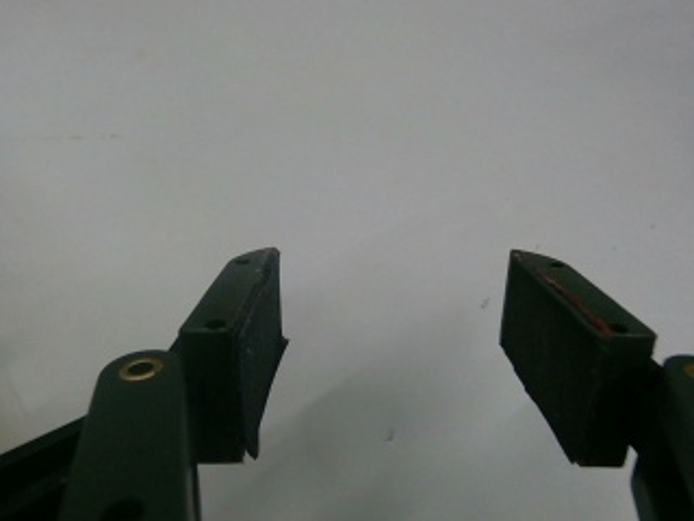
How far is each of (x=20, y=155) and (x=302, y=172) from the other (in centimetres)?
10.5

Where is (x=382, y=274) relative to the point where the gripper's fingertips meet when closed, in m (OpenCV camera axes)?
(0.002, -0.001, 0.042)

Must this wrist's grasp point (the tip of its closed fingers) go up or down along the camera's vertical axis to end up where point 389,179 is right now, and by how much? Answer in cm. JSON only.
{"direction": "up", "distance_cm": 3.8}

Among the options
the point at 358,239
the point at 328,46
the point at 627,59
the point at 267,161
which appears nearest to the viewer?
the point at 358,239

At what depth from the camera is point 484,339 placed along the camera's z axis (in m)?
0.14

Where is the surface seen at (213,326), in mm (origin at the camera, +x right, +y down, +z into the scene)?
(-21, 10, 73)

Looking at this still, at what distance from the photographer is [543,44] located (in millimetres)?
288

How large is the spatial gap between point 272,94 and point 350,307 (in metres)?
0.12

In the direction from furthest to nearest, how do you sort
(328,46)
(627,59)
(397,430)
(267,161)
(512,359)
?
1. (627,59)
2. (328,46)
3. (267,161)
4. (397,430)
5. (512,359)

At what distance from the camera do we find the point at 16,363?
0.12 meters

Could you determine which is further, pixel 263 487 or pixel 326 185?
pixel 326 185

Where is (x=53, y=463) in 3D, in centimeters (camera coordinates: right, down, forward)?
(-3.9, 2.7, 6.2)

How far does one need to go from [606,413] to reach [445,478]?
54 millimetres

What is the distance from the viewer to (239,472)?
11.0 centimetres

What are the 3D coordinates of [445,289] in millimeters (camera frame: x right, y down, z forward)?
(32, 10, 152)

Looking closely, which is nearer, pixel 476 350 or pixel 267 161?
pixel 476 350

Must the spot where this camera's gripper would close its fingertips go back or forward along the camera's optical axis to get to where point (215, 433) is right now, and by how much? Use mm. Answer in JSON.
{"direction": "back", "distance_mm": 39}

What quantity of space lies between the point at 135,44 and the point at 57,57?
1.44 inches

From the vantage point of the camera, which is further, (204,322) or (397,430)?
(397,430)

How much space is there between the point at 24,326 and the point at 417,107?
0.18 m

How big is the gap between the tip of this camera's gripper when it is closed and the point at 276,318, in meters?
0.03

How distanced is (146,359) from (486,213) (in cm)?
14.2

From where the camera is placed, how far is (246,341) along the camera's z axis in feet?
0.24

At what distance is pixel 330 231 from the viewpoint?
165mm

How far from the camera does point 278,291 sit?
103mm

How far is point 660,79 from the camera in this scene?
27.3 cm

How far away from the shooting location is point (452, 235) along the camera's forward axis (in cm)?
16.9
